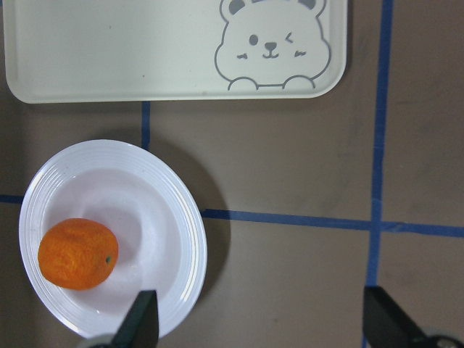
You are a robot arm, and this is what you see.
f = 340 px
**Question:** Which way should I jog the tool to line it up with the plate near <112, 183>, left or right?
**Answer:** left

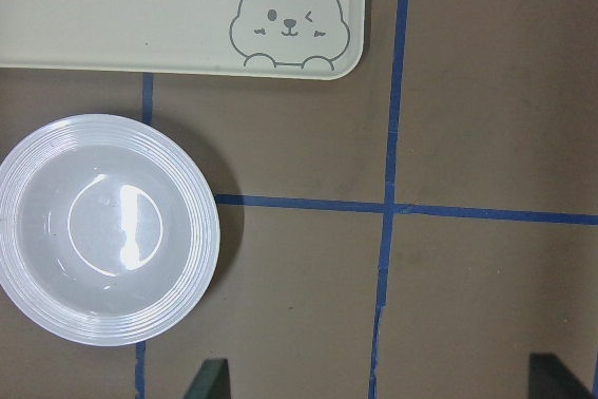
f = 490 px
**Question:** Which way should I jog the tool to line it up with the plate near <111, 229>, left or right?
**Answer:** left

